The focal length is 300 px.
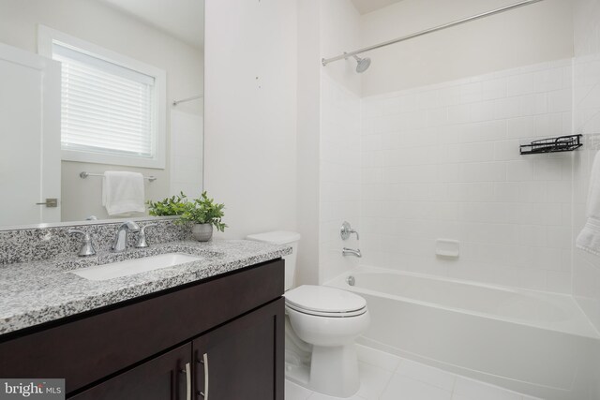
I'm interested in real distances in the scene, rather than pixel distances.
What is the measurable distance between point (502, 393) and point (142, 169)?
219 centimetres

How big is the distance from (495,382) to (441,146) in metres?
1.64

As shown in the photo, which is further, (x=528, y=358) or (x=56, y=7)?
(x=528, y=358)

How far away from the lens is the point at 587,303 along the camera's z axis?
1.65m

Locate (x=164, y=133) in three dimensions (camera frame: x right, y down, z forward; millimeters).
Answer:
(-640, -314, 1395)

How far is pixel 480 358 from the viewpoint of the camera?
1.71 meters

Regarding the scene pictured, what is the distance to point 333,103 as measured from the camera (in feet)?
7.61

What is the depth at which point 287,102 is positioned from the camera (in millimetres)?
2180

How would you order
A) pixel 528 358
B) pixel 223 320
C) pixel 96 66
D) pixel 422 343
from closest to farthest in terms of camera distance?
pixel 223 320 < pixel 96 66 < pixel 528 358 < pixel 422 343

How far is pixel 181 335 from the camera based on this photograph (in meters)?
0.82

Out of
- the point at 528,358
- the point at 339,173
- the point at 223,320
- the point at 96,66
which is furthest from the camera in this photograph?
the point at 339,173

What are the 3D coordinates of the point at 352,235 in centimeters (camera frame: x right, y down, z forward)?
(46, 31, 259)

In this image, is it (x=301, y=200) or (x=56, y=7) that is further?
(x=301, y=200)

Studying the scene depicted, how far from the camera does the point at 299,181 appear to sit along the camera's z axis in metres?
2.23

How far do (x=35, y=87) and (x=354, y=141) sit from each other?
218cm

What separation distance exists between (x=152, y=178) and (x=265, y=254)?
662 mm

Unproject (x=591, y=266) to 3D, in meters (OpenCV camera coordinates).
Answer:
(1.56, 0.36, 1.58)

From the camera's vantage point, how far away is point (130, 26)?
1259 mm

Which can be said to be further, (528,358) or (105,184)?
(528,358)

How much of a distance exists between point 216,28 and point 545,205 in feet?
7.88

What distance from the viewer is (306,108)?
222cm

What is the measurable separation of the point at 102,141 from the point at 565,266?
2.76 m

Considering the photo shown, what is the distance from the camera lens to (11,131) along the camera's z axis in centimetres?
94
